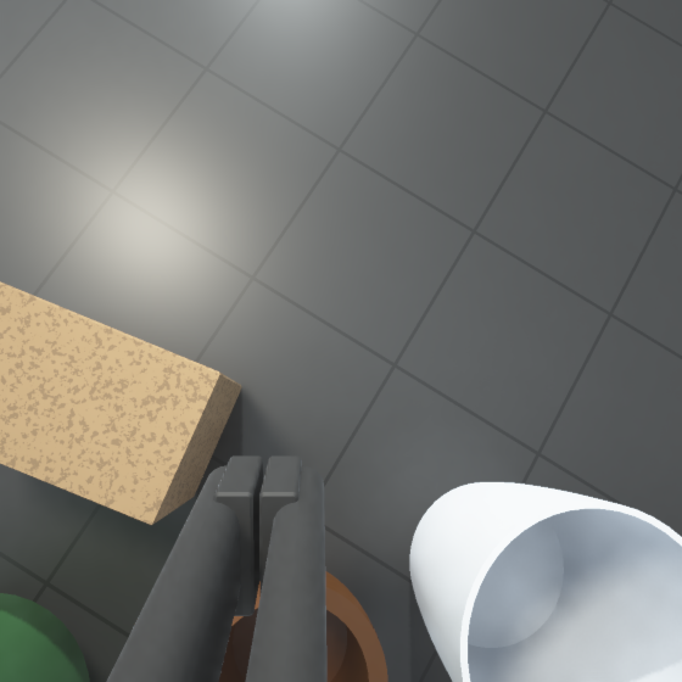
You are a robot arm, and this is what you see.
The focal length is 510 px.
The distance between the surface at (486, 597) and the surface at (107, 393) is 4.8 inches.
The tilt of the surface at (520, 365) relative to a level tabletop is 0 deg.
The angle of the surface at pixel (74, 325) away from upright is 90 deg.
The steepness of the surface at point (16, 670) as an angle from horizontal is 81 deg.
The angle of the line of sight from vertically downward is 10 deg.
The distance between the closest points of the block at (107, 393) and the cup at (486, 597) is 2.5 inches.
